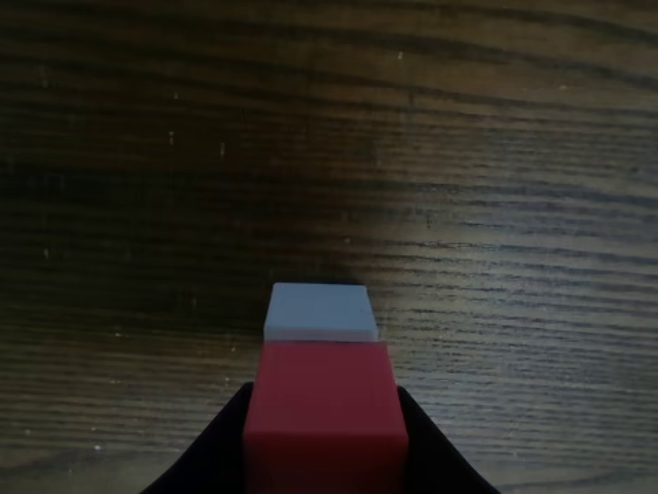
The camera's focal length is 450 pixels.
- the grey cube at (320,312) → the red cube at (325,404) length: 1.2in
- the spot at (340,70) → the spot at (568,408) length: 4.8in
- the spot at (565,266) → the spot at (295,233) length: 3.0in
- the spot at (6,136) → the spot at (570,417) length: 7.1in
- nearer of the grey cube at (320,312) and the red cube at (325,404): the red cube
- the spot at (568,408) observed depth: 5.5in
